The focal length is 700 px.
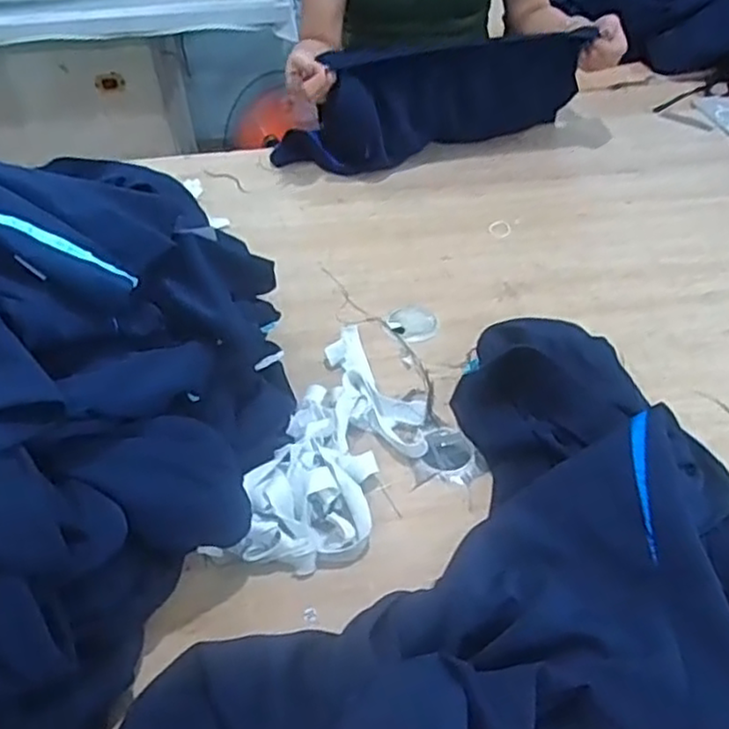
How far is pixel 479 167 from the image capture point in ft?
3.52

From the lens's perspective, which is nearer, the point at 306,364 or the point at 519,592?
the point at 519,592

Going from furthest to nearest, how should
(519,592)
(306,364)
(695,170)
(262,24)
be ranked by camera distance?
(262,24) > (695,170) > (306,364) > (519,592)

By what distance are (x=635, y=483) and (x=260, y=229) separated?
2.065ft

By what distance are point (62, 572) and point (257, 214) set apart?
686mm

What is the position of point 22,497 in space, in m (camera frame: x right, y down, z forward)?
(-0.202, 0.078, 0.413)

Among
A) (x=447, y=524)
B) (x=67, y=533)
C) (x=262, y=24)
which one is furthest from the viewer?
(x=262, y=24)

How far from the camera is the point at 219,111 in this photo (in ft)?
8.77

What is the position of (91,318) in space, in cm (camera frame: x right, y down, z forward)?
(-19.6, -3.3, 50.2)

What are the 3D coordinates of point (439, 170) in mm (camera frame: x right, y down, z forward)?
(115, -297, 1070)

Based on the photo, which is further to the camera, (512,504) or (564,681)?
(512,504)

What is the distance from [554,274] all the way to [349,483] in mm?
419

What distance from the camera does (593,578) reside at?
0.51 metres

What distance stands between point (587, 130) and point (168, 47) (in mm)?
1472

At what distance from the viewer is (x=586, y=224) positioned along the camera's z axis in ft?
3.17

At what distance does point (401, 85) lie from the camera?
3.358ft

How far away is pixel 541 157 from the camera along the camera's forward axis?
1.09 meters

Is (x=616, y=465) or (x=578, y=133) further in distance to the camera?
(x=578, y=133)

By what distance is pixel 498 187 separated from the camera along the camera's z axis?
40.73 inches

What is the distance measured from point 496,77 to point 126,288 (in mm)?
752

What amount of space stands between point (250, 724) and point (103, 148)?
1913mm

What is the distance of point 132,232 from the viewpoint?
1.803ft

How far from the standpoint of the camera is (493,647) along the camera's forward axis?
1.516 feet
